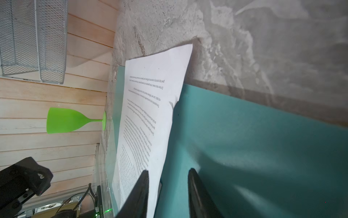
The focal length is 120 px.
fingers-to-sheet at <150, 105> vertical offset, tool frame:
1.5 cm up
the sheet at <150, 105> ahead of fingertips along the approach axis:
8.7 cm
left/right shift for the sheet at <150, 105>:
1.8 cm to the left
